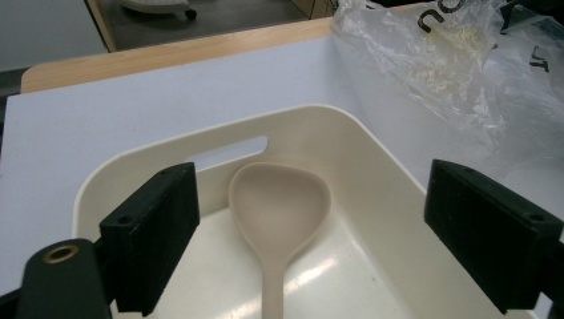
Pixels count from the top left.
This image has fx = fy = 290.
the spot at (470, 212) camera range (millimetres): 78
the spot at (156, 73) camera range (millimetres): 390
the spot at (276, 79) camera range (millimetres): 403
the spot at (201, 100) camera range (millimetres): 364
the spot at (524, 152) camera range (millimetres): 355
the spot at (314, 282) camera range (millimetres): 237
